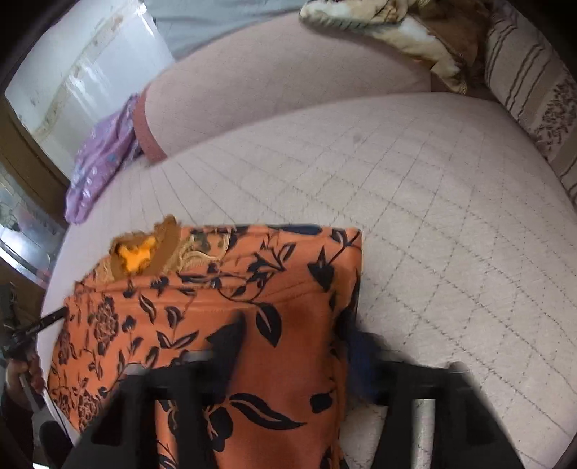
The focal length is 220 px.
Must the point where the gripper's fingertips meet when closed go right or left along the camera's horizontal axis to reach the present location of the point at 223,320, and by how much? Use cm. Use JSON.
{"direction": "left", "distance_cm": 5.2}

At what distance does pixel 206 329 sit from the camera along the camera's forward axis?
150 millimetres

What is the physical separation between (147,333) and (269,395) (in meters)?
0.133

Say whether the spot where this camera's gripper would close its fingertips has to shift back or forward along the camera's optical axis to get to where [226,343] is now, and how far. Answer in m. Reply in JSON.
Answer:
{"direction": "back", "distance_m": 0.040}

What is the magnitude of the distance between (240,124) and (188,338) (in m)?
0.405

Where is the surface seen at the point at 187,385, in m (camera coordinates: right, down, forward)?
(-0.038, 0.047, 0.062)

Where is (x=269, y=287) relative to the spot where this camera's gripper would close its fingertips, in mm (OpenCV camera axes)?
(-18, -12, 26)

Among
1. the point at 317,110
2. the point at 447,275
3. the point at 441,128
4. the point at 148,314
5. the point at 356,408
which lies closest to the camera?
the point at 356,408

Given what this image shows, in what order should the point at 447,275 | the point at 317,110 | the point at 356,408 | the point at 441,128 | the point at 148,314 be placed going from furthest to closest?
1. the point at 317,110
2. the point at 441,128
3. the point at 148,314
4. the point at 447,275
5. the point at 356,408

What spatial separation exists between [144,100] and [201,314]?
0.562 m

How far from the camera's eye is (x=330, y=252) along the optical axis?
16.1cm

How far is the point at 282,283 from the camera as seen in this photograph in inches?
6.08

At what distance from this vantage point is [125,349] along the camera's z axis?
157 mm

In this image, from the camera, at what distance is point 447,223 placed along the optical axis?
0.527 ft

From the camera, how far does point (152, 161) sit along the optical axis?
46.4 cm

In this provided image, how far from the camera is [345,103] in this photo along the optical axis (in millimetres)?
322

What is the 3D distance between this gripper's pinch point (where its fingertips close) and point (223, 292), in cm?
6.7

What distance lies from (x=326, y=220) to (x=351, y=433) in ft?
0.575

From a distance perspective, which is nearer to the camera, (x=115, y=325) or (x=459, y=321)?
(x=459, y=321)

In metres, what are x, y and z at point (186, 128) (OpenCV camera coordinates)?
(-0.243, -0.280, 0.406)

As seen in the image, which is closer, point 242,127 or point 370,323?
point 370,323

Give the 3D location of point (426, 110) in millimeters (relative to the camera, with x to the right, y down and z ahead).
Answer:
(215, -230, 259)

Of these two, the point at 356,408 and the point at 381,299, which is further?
the point at 381,299

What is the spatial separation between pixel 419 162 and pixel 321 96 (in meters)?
0.241

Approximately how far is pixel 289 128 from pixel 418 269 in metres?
0.290

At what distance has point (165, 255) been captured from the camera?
0.217 m

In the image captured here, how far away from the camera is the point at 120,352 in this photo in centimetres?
15.6
